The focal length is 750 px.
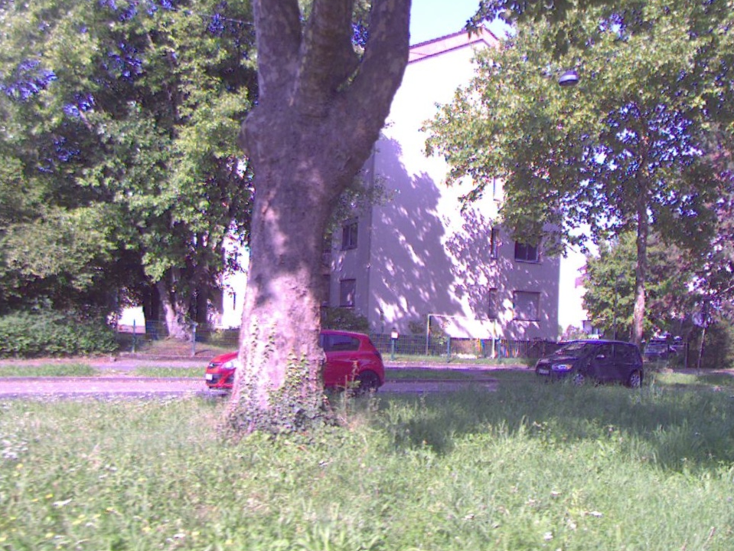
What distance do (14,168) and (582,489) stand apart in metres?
24.2

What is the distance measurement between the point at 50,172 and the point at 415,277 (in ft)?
51.5

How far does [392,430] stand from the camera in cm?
704

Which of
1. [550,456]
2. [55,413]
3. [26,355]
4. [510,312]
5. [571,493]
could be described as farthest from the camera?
[510,312]

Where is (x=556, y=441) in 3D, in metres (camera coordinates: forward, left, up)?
(6.27, -1.61, -1.36)

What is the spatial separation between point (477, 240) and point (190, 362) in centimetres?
1911

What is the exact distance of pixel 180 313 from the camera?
26797 millimetres

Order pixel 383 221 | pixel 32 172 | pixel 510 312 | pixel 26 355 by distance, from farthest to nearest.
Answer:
pixel 510 312, pixel 383 221, pixel 32 172, pixel 26 355

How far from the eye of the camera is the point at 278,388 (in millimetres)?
6345

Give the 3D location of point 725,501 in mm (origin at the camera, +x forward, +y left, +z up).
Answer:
(4919, -2437, -1469)

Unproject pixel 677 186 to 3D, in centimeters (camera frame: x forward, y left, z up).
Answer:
(3177, -1316, 359)

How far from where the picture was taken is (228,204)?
28.8 metres

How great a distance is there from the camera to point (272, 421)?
6.26 meters

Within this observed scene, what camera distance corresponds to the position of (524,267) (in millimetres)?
37772

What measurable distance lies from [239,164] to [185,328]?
20.8m

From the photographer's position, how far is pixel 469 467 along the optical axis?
5.63 m

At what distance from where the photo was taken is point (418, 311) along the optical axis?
114ft

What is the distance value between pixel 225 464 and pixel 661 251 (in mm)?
45725

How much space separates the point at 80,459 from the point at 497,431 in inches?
150

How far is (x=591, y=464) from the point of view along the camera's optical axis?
583 cm

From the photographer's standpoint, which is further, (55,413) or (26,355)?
(26,355)

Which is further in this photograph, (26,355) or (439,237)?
(439,237)

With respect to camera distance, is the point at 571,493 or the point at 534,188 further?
the point at 534,188
